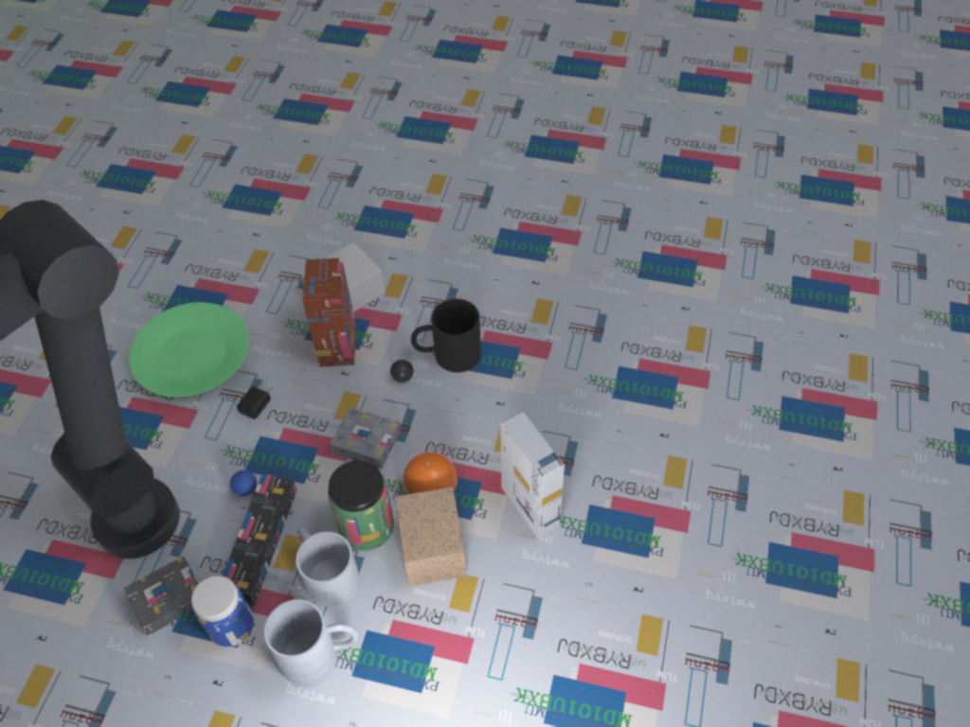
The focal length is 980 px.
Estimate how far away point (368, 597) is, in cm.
139.5
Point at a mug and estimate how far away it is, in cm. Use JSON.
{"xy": [300, 635], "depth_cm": 136.0}
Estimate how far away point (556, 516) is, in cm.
141.8
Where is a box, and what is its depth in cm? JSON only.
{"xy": [330, 311], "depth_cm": 152.5}
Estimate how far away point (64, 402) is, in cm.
120.5
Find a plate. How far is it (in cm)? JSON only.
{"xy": [188, 349], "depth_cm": 166.3}
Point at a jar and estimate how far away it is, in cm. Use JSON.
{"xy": [361, 505], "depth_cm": 133.5}
